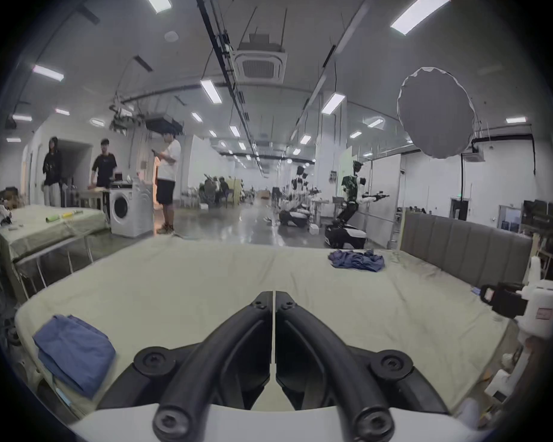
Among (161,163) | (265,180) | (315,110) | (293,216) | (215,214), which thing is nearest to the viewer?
(161,163)

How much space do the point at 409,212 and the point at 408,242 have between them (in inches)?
9.89

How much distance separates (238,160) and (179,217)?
185.49 inches

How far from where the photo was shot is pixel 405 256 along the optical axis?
3.433 ft

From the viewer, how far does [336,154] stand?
614.2 centimetres

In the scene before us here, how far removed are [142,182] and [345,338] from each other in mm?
3023

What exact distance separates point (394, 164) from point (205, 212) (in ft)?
17.70

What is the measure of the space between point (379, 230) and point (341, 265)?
2785mm

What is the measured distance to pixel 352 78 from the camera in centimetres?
419.7

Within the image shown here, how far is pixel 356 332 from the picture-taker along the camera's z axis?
1.229 ft

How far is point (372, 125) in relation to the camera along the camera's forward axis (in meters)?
6.59

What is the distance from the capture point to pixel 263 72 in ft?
8.53

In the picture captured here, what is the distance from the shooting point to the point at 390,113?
5657 mm

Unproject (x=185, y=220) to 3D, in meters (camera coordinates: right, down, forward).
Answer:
(-2.328, -0.017, 3.974)

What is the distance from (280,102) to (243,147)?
2.89 m

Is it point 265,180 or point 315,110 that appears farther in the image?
point 265,180

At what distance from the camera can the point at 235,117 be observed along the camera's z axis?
6736 mm

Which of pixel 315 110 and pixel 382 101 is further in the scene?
pixel 315 110

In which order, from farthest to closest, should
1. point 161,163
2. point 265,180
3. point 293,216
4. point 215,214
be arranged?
point 265,180 → point 215,214 → point 293,216 → point 161,163

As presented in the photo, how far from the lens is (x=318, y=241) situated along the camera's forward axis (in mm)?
3259

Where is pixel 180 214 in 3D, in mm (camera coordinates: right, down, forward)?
(-2993, -207, 4762)

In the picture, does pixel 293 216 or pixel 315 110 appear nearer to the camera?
pixel 293 216

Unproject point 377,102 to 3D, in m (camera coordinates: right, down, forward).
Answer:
(4.255, -4.997, 5.203)
